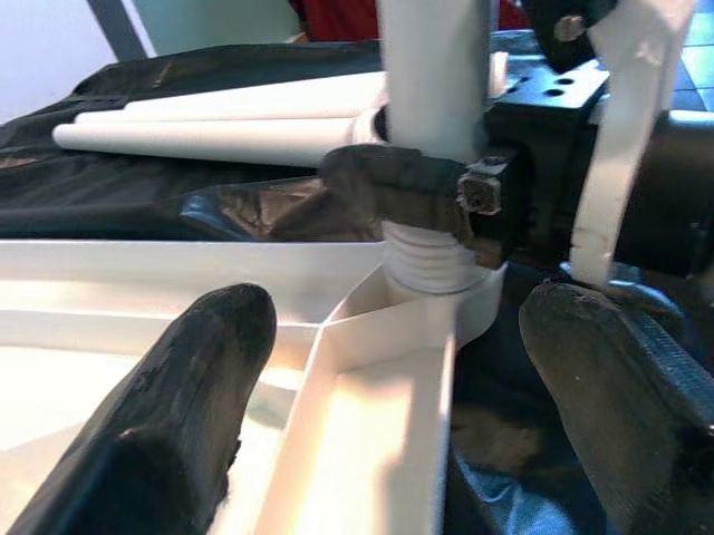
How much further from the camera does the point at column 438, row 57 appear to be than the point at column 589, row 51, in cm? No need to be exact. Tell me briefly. Just about 3cm.
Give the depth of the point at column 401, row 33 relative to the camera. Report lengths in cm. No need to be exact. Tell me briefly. I'd estimate 14cm.
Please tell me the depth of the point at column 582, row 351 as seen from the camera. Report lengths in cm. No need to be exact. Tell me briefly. About 8cm from the camera.
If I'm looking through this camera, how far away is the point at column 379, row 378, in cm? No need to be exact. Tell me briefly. I'd say 18cm.
